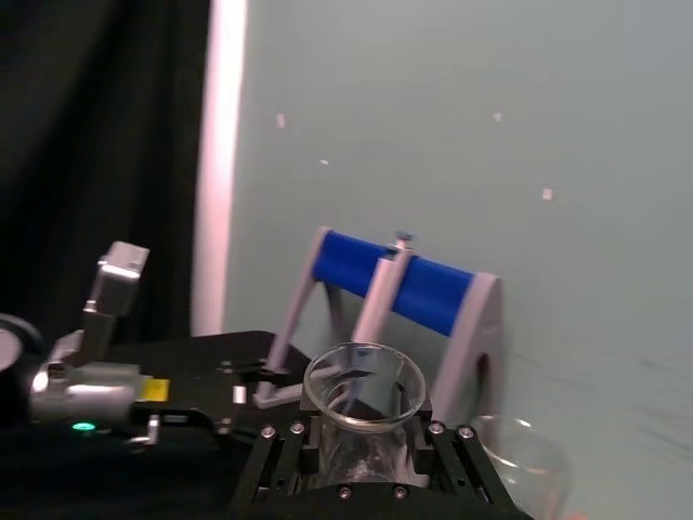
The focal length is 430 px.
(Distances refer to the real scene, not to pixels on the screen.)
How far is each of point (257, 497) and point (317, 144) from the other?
29.13 inches

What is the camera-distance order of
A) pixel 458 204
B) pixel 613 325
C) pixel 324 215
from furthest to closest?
pixel 324 215
pixel 458 204
pixel 613 325

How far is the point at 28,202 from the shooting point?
2.798ft

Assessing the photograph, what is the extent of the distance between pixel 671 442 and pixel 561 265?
183mm

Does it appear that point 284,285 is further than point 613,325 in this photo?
Yes

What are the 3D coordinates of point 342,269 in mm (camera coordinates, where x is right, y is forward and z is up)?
(-2, 576, -12)

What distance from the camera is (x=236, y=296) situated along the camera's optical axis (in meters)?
1.088

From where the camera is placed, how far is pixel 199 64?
97.4 centimetres

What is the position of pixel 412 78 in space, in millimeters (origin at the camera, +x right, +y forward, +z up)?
(99, 615, 263)

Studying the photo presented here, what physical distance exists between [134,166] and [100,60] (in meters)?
0.217

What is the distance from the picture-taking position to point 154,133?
95.2cm

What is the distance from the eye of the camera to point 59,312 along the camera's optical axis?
925 mm

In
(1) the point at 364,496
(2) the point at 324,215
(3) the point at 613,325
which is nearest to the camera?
(1) the point at 364,496

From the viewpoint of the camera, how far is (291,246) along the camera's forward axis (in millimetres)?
879

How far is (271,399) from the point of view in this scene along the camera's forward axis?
63.5 cm

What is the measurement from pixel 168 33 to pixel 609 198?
92.4cm

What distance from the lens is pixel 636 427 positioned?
396mm

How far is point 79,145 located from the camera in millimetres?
878

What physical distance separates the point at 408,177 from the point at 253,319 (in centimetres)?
56.0

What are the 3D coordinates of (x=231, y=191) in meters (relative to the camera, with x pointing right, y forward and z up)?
(-0.290, 1.099, 0.178)

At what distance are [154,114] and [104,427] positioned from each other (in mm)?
770

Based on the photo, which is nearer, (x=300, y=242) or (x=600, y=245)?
(x=600, y=245)

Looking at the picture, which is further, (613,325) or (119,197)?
(119,197)
